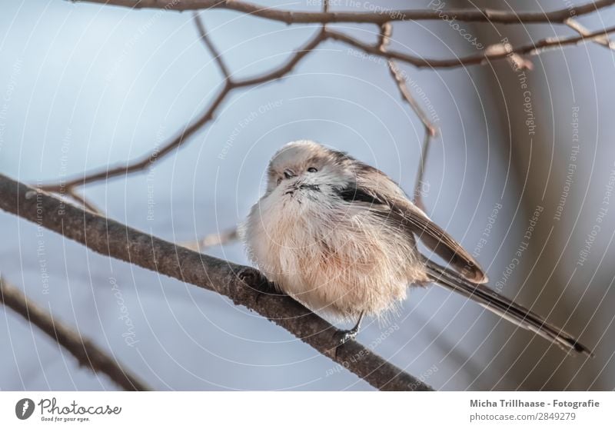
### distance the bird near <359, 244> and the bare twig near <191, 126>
about 2.6 in

